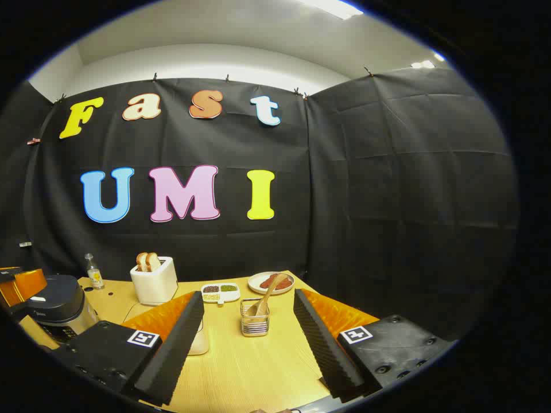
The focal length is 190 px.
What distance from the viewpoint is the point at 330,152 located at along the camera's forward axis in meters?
1.21

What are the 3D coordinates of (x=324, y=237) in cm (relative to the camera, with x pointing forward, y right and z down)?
(115.6, 32.5, 22.7)

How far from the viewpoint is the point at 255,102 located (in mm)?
1086

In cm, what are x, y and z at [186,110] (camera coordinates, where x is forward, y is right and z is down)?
(86.9, -50.3, -66.6)

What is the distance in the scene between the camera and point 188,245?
2.772 ft

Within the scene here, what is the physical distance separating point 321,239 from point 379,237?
394 millimetres

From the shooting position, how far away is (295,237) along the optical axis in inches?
44.54

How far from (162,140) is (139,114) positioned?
11.33 inches

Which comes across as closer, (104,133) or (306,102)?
(104,133)

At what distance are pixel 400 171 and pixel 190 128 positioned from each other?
121.9cm

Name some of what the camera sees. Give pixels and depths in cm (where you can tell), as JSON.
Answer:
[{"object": "wooden spoon", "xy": [269, 294], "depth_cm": 45.1}, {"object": "wire chopstick holder", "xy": [255, 324]}, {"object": "cooker", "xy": [59, 307]}]

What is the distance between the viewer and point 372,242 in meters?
0.93

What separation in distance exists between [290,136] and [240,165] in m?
0.45

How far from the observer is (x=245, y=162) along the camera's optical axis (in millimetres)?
1021

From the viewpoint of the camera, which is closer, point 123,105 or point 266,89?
point 123,105

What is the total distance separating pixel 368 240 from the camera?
948 mm

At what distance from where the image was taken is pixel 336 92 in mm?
1160
